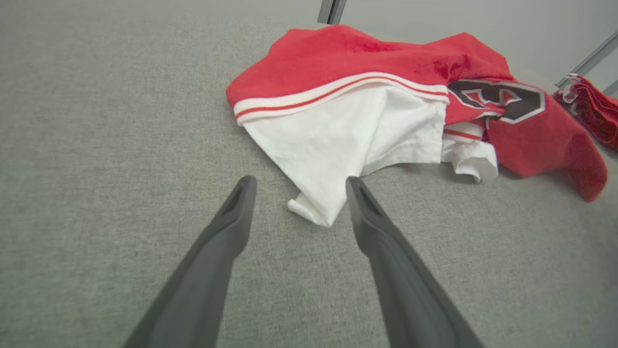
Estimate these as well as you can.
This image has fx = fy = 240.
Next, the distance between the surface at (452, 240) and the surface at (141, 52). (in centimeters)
30.6cm
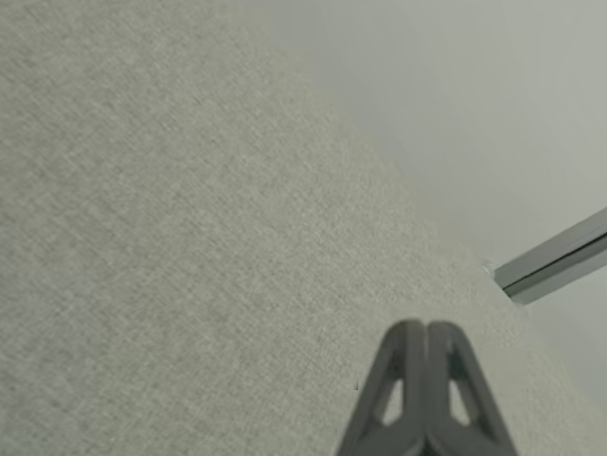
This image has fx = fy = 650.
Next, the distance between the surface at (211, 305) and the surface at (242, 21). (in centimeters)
20.0cm
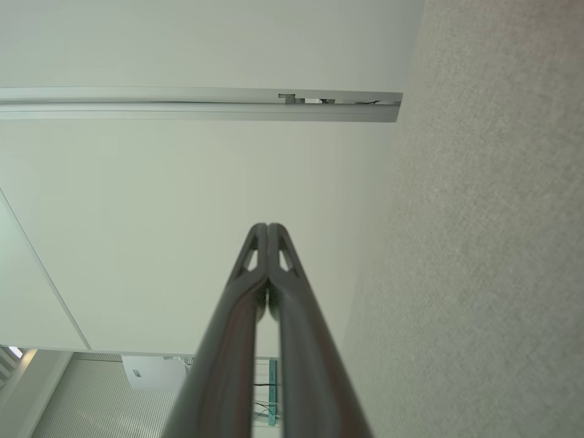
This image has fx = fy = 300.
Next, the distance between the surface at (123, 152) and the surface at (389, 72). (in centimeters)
61.1cm
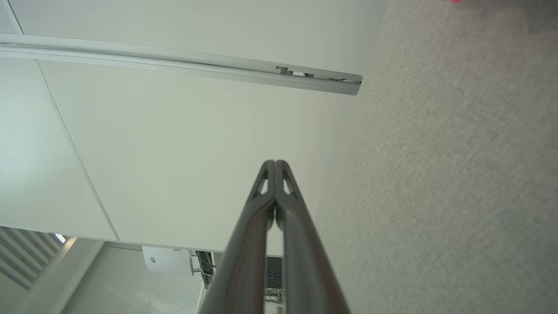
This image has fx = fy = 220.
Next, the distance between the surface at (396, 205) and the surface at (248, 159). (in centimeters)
65.3cm
